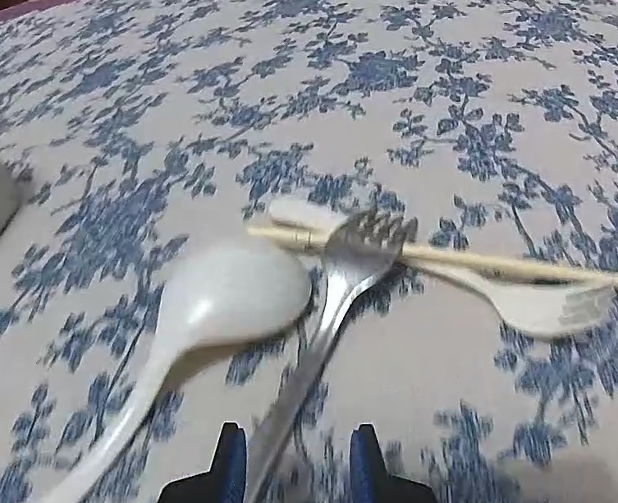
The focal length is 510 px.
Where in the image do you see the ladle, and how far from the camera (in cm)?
(235,297), 17.6 cm

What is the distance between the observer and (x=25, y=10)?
3.959ft

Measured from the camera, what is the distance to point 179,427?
0.533 feet

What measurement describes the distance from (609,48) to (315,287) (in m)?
0.342

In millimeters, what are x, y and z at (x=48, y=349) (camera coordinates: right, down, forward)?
(-111, 39, 193)

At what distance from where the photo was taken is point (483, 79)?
1.004 feet

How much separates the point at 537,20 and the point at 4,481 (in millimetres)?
488

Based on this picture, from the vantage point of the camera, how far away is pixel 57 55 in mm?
457

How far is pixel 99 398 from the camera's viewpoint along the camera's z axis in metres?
0.174

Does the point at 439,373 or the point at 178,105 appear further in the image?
the point at 178,105

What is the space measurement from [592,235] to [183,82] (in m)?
0.282

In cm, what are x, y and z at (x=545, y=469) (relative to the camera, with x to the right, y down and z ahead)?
(7.6, 6.7, 13.7)

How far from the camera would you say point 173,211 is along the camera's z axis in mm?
243

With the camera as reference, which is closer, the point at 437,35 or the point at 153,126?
the point at 153,126

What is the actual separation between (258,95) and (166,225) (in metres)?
0.123

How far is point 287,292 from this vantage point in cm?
18.2

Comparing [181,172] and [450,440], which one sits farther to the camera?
[181,172]

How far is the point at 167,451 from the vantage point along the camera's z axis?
157 millimetres
